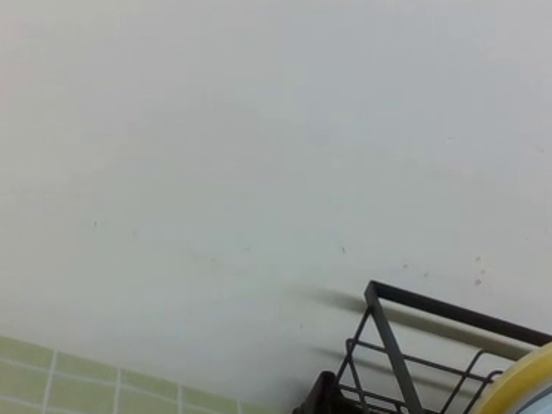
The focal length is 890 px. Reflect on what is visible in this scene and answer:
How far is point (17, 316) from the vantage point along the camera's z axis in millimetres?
729

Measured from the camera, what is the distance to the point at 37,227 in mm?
703

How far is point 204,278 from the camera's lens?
2.401 ft

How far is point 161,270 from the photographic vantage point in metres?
0.726

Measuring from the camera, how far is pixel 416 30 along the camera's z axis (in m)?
0.665

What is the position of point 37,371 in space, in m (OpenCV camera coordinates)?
(-0.183, 0.127, 0.680)

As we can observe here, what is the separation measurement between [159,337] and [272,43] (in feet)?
0.864

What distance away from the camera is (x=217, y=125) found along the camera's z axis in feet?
2.234

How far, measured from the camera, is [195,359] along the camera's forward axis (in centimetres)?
76.1

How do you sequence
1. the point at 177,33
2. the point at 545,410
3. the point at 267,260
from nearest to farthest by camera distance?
1. the point at 545,410
2. the point at 177,33
3. the point at 267,260

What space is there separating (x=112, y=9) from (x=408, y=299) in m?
0.326

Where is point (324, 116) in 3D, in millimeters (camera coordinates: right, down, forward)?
(36, -68, 685)

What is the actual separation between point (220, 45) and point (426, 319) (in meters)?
0.291

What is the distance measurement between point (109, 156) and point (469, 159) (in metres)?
0.280

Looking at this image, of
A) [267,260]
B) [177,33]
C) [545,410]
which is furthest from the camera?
[267,260]

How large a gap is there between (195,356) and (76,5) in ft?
0.999

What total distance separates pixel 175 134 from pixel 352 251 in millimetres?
175

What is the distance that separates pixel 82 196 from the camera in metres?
0.695

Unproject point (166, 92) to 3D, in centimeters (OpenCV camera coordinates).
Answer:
(-8.1, -8.4, 66.8)

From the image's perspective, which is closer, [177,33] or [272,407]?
[177,33]

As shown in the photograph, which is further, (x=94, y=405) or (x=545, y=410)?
(x=94, y=405)

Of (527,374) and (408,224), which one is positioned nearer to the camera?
(527,374)

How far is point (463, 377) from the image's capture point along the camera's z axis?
0.782 metres
